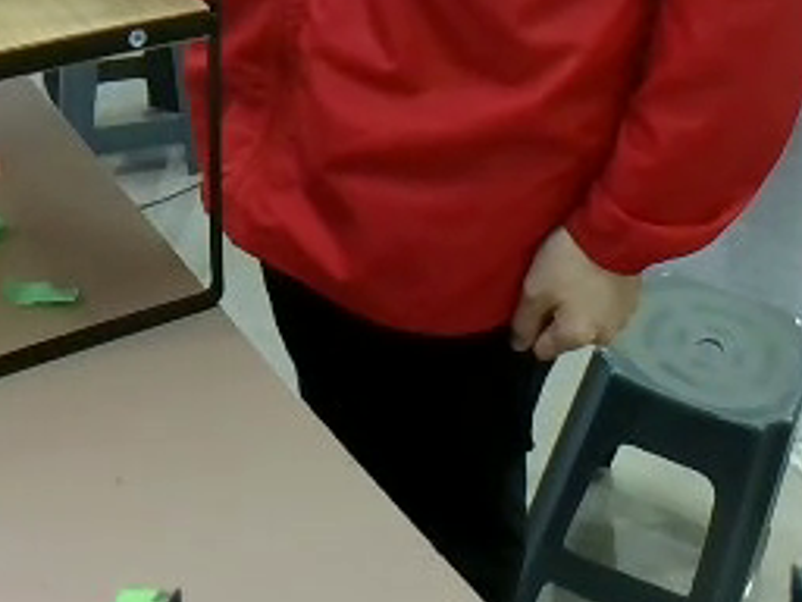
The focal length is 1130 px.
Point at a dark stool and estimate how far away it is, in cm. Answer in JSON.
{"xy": [703, 384], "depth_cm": 127.6}
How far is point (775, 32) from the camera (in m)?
0.604
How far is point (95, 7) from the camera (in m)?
0.469
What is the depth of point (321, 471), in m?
0.487
